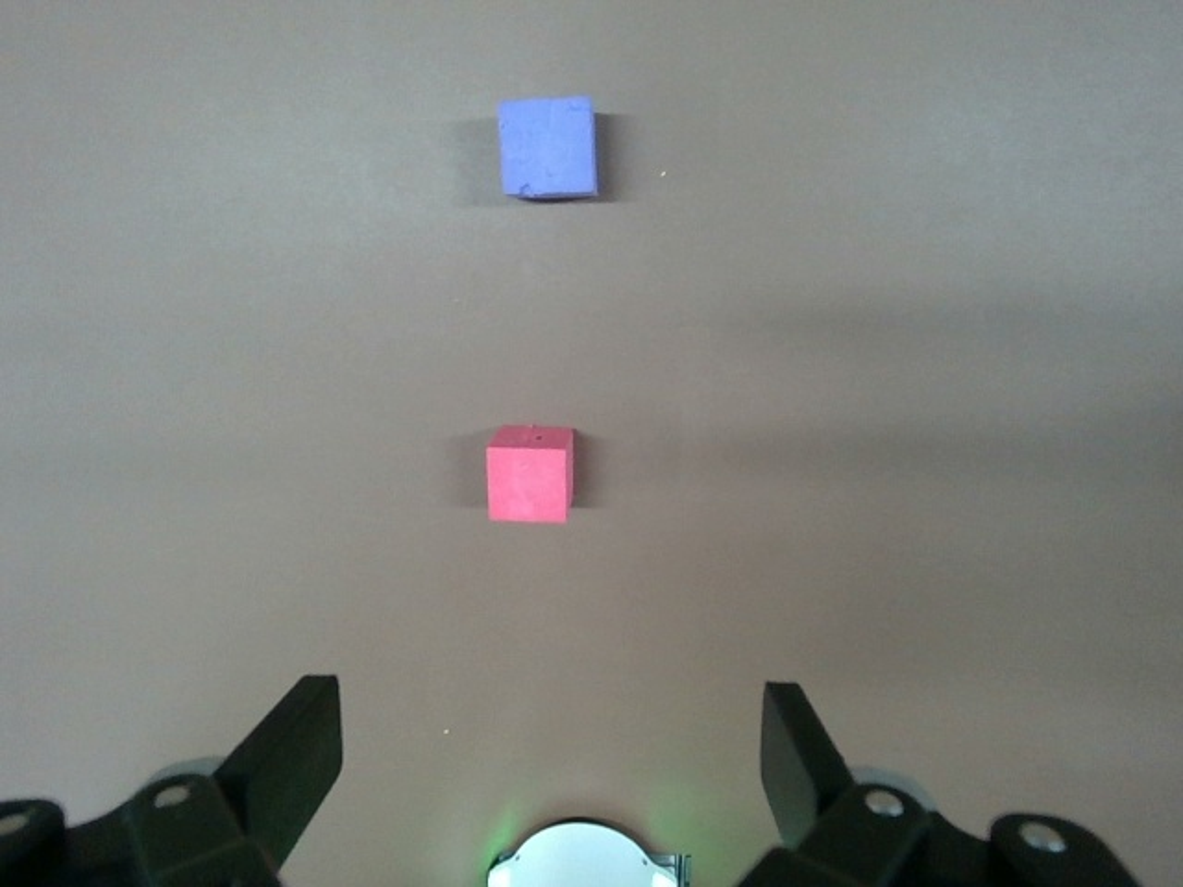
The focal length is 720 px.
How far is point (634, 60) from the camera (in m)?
0.51
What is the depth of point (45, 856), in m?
0.10
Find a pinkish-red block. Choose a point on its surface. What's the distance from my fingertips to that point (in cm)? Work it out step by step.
Where the fingertips would meet: pixel (552, 722), depth ≈ 16.4 cm
Pinkish-red block: pixel (529, 475), depth ≈ 53.8 cm
Forward = object depth - fingertip depth = 53.8 - 16.4 = 37.4 cm
Right of the fingertips ≈ -4.0 cm
Down from the fingertips ≈ -4.4 cm
Distance = √(forward² + right² + down²) = √(37.4² + (-4.0)² + (-4.4)²) = 37.9 cm
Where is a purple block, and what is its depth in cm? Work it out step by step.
Position in the image: (548, 145)
Opposite edges: (499, 151), (597, 147)
Size in pixels = √((597 - 499)² + (151 - 147)²) = 98 px
Actual size ≈ 6.4 cm
Distance = focal length · actual size / size in pixels = 720 · 6.4 / 98 = 47.0 cm
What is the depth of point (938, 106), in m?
0.51
